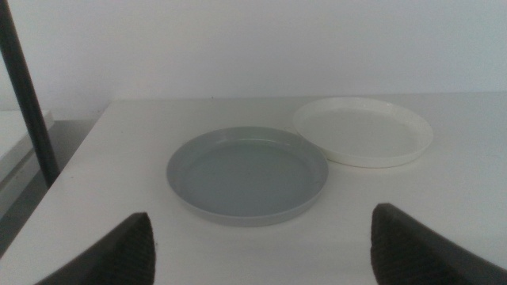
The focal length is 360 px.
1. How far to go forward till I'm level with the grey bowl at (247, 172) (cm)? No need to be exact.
Roughly 30 cm.
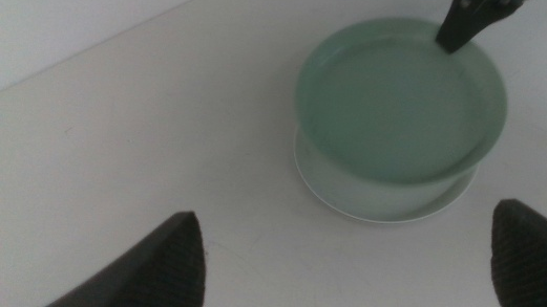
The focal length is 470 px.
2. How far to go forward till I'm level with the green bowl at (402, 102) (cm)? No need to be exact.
Roughly 32 cm.
